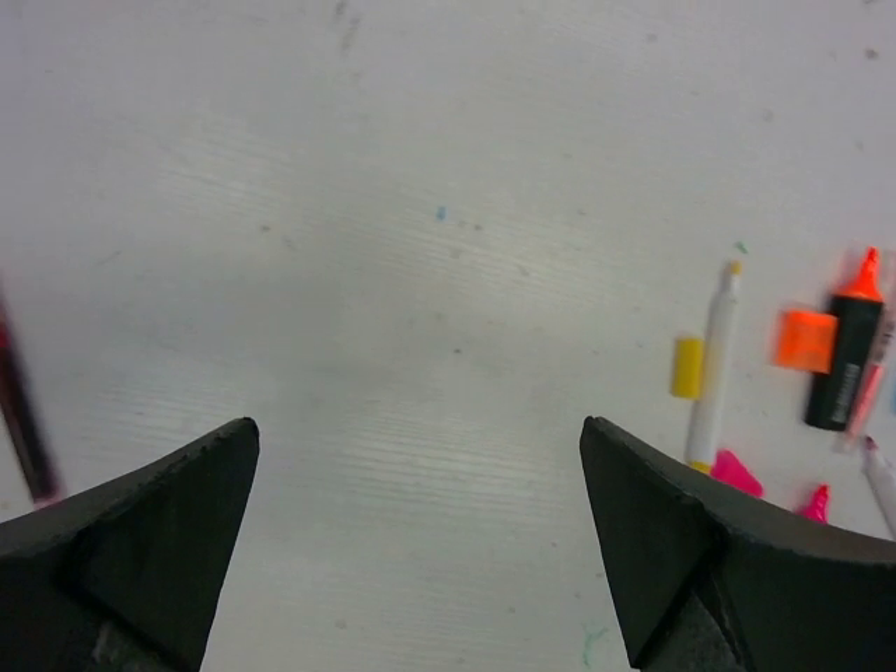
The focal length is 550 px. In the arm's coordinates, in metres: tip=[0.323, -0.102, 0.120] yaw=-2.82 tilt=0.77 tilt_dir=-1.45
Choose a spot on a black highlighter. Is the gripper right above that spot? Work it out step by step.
Black highlighter: at (857, 304)
Spot straight below the gripper: (391, 371)
Error right in the image ≈ 0.243 m
Error up in the image ≈ 0.032 m
Image right, in the arm's axes = (cos(yaw), sin(yaw)) = (cos(-2.82), sin(-2.82)) = (-0.949, -0.316)
Image up, in the arm's axes = (-sin(yaw), cos(yaw)) = (0.316, -0.949)
Move = error right * image right + error up * image up = 0.243 * (-0.949, -0.316) + 0.032 * (0.316, -0.949) = (-0.220, -0.107) m
Goal = tip + move = (0.323, -0.102) + (-0.220, -0.107) = (0.103, -0.209) m
Length of the move = sqrt((-0.220)^2 + (-0.107)^2) = 0.245 m
Lined up (within 0.02 m)? 0.245 >= 0.02, so no
